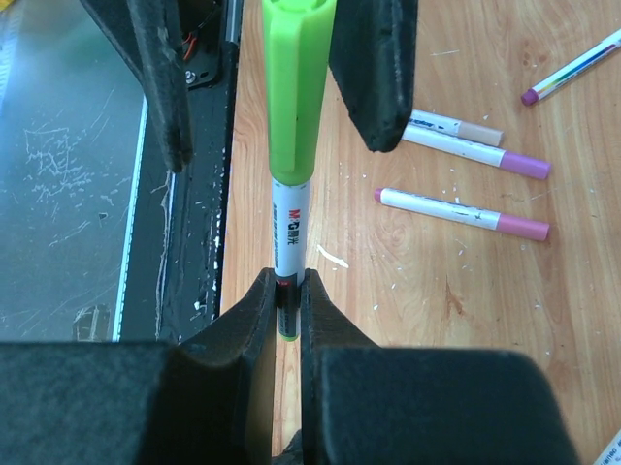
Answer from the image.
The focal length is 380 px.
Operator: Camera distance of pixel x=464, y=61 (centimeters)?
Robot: 30.6 centimeters.
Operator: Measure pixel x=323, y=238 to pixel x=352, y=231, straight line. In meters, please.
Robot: 0.026 meters.
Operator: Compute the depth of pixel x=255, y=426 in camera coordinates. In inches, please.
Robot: 2.5 inches.
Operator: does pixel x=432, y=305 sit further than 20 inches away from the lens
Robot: Nope.
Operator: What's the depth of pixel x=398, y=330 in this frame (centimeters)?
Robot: 27.9 centimeters.
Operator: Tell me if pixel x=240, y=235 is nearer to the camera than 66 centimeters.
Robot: Yep.
